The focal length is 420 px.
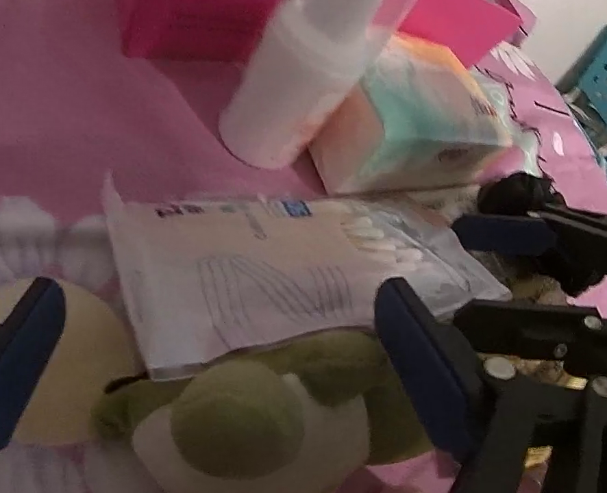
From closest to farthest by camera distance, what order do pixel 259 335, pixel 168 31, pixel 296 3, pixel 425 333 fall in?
pixel 425 333
pixel 259 335
pixel 296 3
pixel 168 31

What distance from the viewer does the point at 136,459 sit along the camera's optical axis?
121 mm

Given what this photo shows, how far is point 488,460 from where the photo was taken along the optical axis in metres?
0.06

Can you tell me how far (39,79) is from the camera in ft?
0.49

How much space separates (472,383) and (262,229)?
95 millimetres

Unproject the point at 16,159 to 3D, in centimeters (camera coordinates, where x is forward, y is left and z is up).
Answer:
(13.4, 11.1, 3.1)

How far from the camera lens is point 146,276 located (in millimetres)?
113

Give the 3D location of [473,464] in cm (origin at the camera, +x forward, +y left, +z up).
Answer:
(5.6, -2.8, -3.5)

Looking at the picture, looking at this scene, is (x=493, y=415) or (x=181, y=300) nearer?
(x=493, y=415)

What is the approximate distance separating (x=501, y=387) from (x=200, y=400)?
5.8cm

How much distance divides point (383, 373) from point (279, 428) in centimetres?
4.1

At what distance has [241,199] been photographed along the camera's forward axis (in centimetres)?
17.3

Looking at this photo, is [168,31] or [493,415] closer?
[493,415]

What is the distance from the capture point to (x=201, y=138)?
18.4cm

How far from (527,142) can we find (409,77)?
0.765 feet

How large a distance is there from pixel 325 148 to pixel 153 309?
0.403 ft

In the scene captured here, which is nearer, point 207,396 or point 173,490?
point 207,396

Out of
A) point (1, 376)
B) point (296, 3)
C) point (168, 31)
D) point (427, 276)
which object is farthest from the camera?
point (168, 31)

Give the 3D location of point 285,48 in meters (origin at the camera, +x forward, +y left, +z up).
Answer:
(0.142, 0.005, 0.072)

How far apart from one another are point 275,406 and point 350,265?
7.2 cm

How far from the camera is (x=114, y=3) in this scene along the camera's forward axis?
7.44 inches

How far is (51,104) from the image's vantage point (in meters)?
0.15

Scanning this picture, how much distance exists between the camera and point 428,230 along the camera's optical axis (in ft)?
0.63
